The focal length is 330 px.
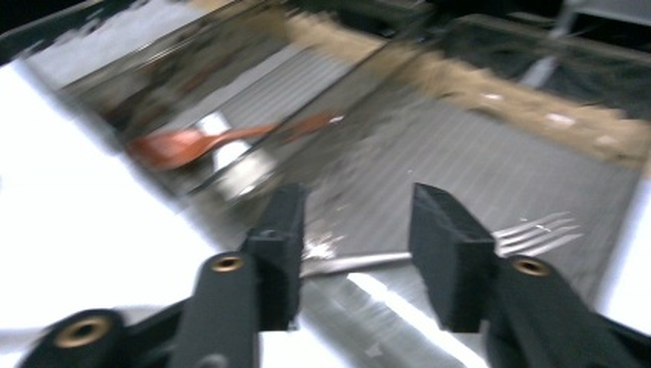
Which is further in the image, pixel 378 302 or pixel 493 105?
pixel 493 105

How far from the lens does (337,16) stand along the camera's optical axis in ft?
1.198

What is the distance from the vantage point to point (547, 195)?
0.822ft

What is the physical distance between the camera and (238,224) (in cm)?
22.5

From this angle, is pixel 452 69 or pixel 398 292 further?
pixel 452 69

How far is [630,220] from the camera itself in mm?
230

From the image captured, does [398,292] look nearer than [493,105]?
Yes

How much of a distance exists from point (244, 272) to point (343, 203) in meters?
0.194

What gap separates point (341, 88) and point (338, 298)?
144 millimetres

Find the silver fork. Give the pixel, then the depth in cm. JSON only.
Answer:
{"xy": [530, 233], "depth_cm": 23.2}

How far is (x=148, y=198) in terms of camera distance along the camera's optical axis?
10.99 inches

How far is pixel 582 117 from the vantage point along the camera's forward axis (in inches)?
10.53

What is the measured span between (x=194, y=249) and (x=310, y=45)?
11.13 inches

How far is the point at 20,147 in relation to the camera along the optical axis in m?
0.341

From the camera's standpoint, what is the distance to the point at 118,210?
27.3 cm

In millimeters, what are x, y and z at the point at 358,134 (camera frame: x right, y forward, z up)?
(28, 285, 43)

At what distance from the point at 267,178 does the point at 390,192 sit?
9.8 centimetres

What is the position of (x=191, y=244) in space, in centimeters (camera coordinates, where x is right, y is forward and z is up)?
(-9.9, 24.6, -4.5)
